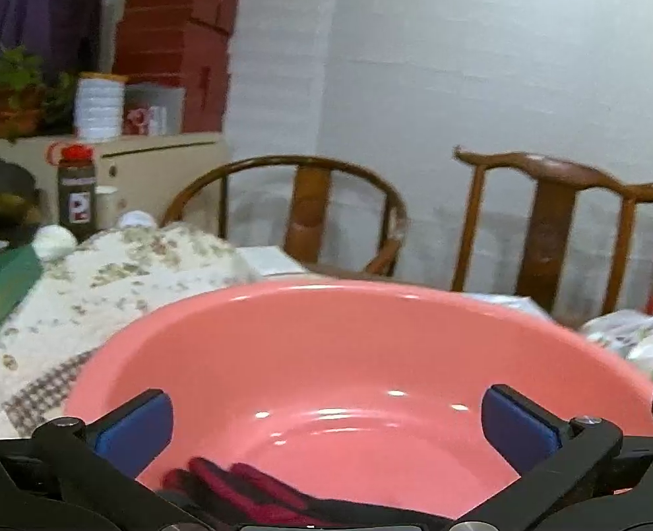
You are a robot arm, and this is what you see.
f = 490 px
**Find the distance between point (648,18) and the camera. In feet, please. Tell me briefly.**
Depth: 3.9 ft.

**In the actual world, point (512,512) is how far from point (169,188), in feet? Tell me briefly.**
roughly 4.5 ft

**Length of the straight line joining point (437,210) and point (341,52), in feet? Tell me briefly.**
Just about 2.0 ft.

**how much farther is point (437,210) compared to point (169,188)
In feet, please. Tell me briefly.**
Roughly 0.7 ft.

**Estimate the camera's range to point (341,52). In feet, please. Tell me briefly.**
5.0 ft, roughly.

